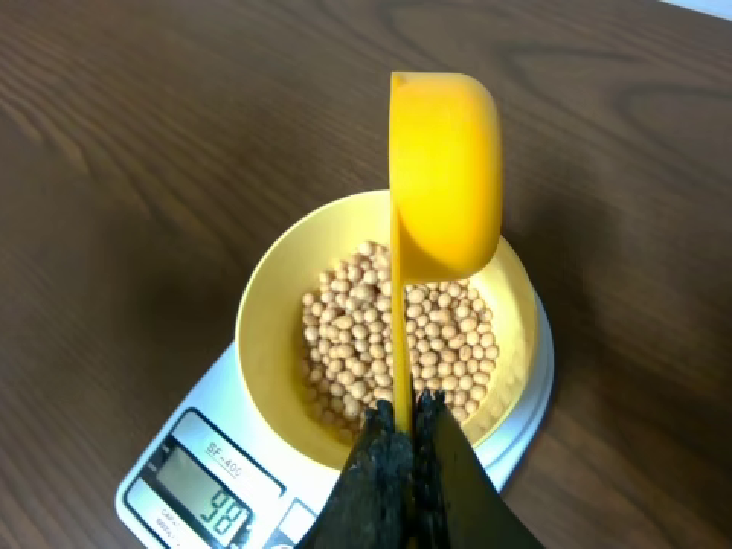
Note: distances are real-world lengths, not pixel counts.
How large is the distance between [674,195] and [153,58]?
0.409m

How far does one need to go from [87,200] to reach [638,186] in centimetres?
37.0

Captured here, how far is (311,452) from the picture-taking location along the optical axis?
0.593 ft

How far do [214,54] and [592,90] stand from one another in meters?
0.296

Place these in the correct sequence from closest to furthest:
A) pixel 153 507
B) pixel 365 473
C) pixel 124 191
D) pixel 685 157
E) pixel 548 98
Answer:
pixel 365 473
pixel 153 507
pixel 685 157
pixel 548 98
pixel 124 191

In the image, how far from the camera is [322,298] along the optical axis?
0.774 feet

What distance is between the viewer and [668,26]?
1.136 ft

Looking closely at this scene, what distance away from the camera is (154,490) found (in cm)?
24.6

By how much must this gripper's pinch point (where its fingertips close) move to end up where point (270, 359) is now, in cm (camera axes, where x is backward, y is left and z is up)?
(-11.8, 4.5, -0.1)

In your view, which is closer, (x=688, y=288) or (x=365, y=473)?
(x=365, y=473)

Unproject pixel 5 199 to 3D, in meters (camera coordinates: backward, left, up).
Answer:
(-0.374, 0.263, 0.055)

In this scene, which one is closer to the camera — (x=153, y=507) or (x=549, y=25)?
(x=153, y=507)

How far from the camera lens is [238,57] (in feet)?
1.323

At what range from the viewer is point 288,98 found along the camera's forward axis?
0.374 meters

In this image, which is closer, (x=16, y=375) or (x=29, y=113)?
(x=16, y=375)

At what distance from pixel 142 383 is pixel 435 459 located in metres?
0.261

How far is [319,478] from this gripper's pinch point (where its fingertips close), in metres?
0.150

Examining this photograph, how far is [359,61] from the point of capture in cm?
38.0

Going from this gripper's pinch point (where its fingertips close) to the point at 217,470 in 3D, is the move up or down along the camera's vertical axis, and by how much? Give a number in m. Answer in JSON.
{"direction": "down", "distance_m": 0.060}

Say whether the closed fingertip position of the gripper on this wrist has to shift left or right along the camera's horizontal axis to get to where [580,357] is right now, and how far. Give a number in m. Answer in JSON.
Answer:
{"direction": "right", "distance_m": 0.108}

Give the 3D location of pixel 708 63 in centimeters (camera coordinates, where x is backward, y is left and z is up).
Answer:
(-32.7, -23.8, 14.7)

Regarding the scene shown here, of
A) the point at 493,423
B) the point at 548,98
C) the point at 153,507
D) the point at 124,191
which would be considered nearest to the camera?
the point at 493,423

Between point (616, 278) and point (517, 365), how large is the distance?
12.6 cm

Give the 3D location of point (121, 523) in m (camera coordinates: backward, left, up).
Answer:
(-0.259, 0.124, -0.127)

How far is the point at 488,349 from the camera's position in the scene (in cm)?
21.1

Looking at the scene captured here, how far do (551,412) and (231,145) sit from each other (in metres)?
0.276

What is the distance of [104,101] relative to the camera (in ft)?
1.330
